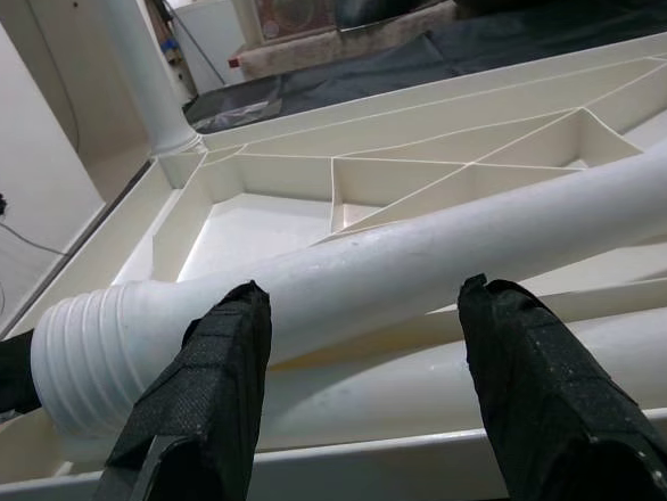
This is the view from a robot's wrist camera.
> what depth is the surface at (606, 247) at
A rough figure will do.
The distance between the lens and the surface at (606, 247) is 0.16 m.
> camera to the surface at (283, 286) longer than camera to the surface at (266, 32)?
no
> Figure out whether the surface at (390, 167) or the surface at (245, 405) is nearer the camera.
Between the surface at (245, 405) and the surface at (390, 167), the one more in the foreground is the surface at (245, 405).
